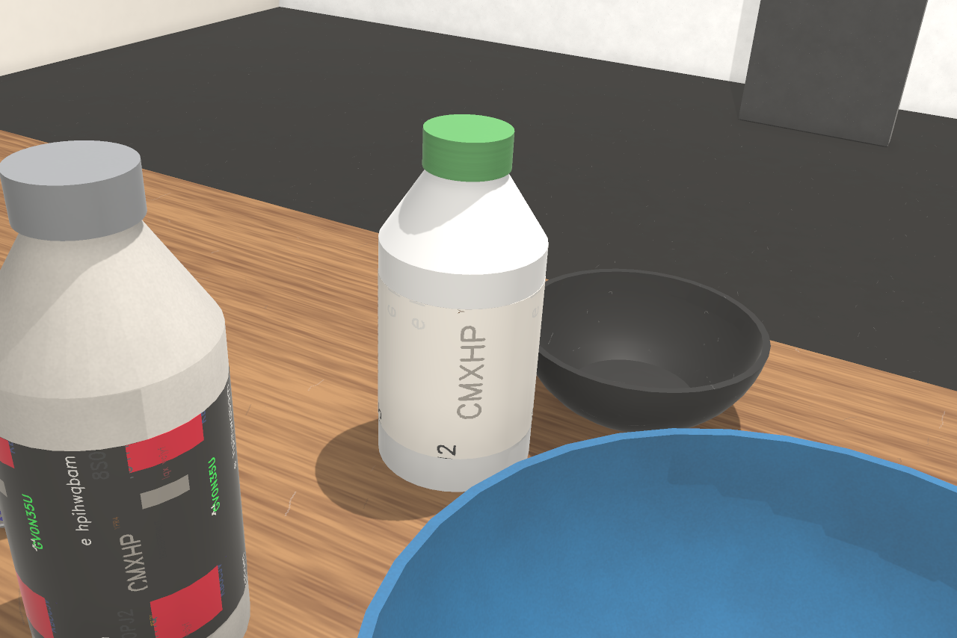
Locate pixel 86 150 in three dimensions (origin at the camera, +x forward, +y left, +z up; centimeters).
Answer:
(22.3, 9.2, 4.0)

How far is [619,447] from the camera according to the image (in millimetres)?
266

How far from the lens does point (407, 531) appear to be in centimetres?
32.7

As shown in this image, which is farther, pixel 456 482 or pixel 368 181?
pixel 368 181

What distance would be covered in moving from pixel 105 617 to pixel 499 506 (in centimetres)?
10.5

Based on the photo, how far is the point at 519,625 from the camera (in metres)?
0.253

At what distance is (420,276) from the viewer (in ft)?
1.011

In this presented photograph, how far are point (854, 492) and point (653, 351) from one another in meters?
0.167

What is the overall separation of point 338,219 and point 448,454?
186.0 centimetres

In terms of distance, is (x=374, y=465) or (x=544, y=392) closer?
(x=374, y=465)

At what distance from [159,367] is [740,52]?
3.431m

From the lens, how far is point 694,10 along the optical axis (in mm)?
3370

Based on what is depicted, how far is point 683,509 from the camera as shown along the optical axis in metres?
0.274

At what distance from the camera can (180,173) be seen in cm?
234.9

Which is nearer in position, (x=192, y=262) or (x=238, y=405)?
(x=238, y=405)

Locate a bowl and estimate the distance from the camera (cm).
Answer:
[646, 348], 42.9 cm

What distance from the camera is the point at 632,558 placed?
27.2 centimetres

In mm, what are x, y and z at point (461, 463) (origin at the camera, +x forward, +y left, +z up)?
(341, 6, -52)
